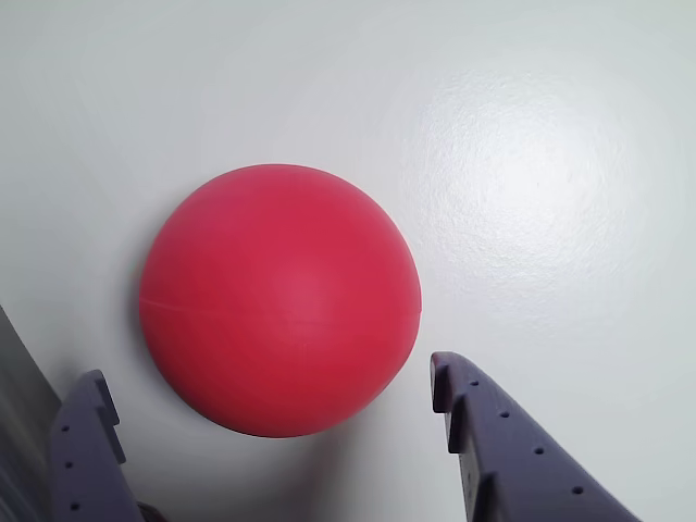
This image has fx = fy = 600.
estimated depth of pixel [32, 494] = 3.8 inches.
pixel [185, 419] range from camera = 6.3 inches.
which farther pixel [227, 212] vs pixel [325, 73] = Pixel [325, 73].
larger camera distance pixel [184, 331] or pixel [41, 231] = Pixel [41, 231].
distance between pixel [185, 419] and pixel [184, 331] = 2.8 inches.
pixel [492, 404] depth estimate = 4.2 inches.
